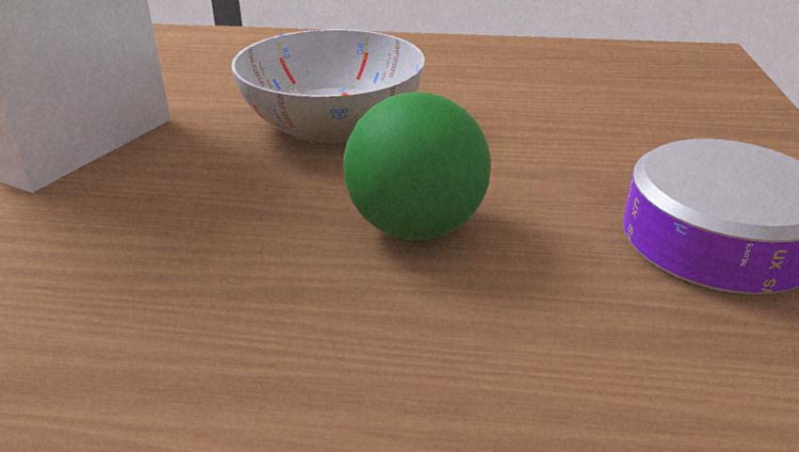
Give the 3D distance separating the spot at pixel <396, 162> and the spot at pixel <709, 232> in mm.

roughly 128 mm

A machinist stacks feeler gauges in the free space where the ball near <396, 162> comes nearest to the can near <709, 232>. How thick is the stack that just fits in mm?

roughly 64 mm

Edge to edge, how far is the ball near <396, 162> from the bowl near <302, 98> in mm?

roughly 40 mm

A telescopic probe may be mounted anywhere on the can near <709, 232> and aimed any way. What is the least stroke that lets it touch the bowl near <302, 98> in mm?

roughly 132 mm

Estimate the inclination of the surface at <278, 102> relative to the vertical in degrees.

roughly 9 deg

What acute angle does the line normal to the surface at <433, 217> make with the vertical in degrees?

roughly 77 deg

